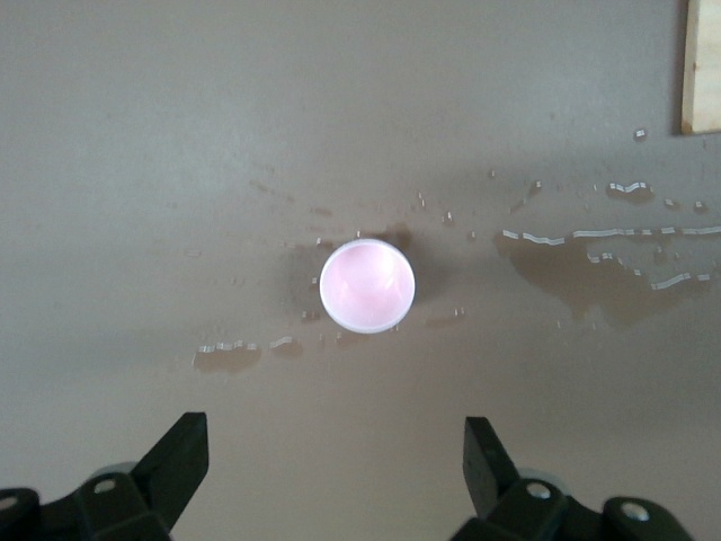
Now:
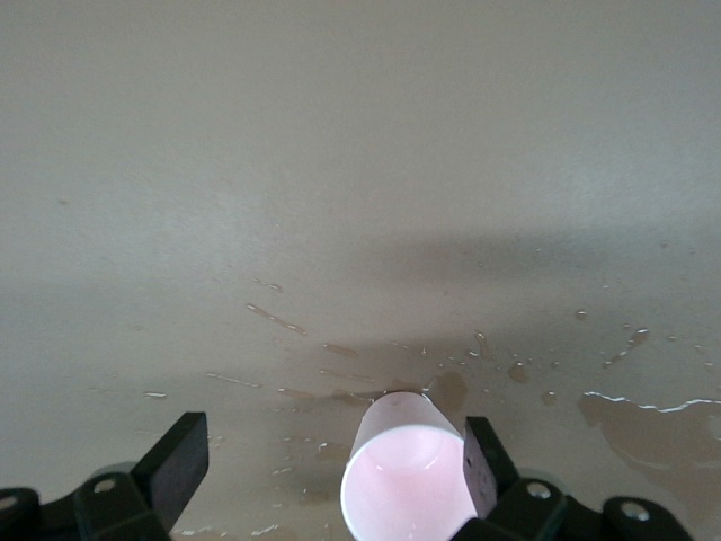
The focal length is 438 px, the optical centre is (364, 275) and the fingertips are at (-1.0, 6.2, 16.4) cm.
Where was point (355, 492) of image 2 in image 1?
[329, 291]
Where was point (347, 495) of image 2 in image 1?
[324, 291]
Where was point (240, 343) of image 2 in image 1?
[247, 211]
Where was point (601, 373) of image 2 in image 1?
[508, 217]
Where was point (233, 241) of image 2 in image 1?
[236, 137]
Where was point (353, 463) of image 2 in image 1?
[326, 268]
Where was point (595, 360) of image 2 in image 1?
[503, 207]
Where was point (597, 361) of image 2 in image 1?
[505, 208]
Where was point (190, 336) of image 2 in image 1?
[211, 208]
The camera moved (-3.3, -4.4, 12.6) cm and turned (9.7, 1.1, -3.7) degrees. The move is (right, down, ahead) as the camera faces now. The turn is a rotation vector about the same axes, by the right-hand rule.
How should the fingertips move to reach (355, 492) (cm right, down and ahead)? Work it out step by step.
In image 1: (329, 291)
Lens distortion: small
With the camera's turn undone = (329, 291) rotated by (-9.7, -1.1, 3.7) degrees = (316, 364)
Parallax in y = 364 − 492 = -128 px
Pixels from centre = 364 − 275 = 89 px
Depth = (focal length × move down − pixels from centre × move ahead) / parallax = (438 × (-4.4) − 89 × 12.6) / (-128) = (-1927.2 − 1121.4) / (-128) = -3048.6 / (-128) = 23.8 cm
Right of the camera = (x − centre x) × depth / focal length = (355 − 364) × 23.8 / 438 = -0.5 cm
Down from the camera = (y − centre y) × depth / focal length = (492 − 275) × 23.8 / 438 = 11.8 cm
From the fingertips = (right, down, depth) − fingertips = (-0.5, 11.8, 23.8) − (-1.0, 6.2, 16.4) = (0.5, 5.6, 7.4) cm
Would the fingertips close on that exact spot? no
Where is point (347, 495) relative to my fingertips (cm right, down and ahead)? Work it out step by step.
In image 1: (324, 291)
Lens distortion: small
With the camera's turn undone = (324, 291) rotated by (-9.7, -1.1, 3.7) degrees = (311, 364)
Parallax in y = 364 − 495 = -131 px
Pixels from centre = 364 − 275 = 89 px
Depth = (focal length × move down − pixels from centre × move ahead) / parallax = (438 × (-4.4) − 89 × 12.6) / (-131) = (-1927.2 − 1121.4) / (-131) = -3048.6 / (-131) = 23.3 cm
Right of the camera = (x − centre x) × depth / focal length = (347 − 364) × 23.3 / 438 = -0.9 cm
Down from the camera = (y − centre y) × depth / focal length = (495 − 275) × 23.3 / 438 = 11.7 cm
From the fingertips = (right, down, depth) − fingertips = (-0.9, 11.7, 23.3) − (-1.0, 6.2, 16.4) = (0.1, 5.5, 6.9) cm
Would the fingertips close on that exact spot? no
